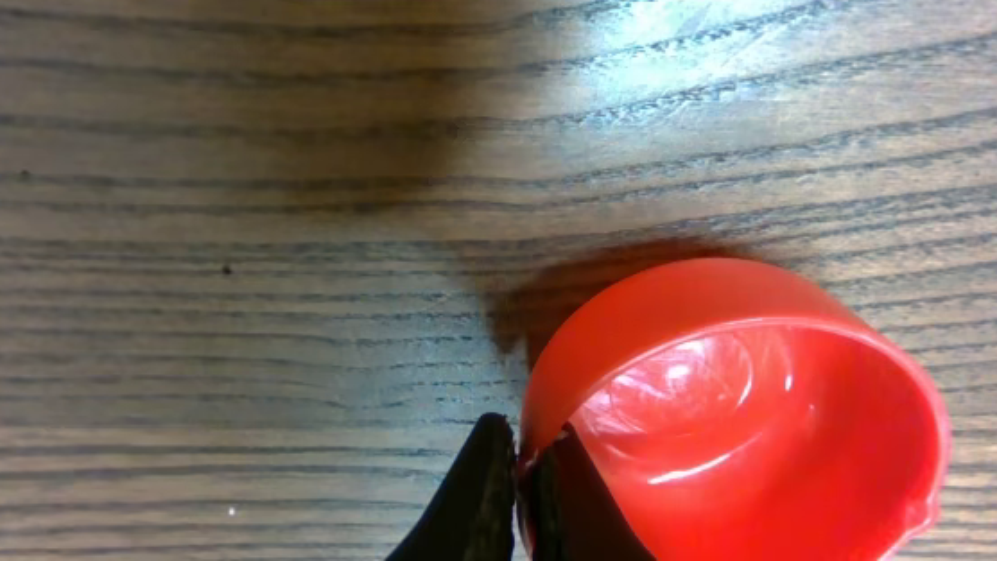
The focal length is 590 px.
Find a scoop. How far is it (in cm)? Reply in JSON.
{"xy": [754, 414], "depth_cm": 11.1}
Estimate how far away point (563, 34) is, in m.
0.09
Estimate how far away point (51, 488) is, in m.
0.12
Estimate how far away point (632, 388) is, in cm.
10.8
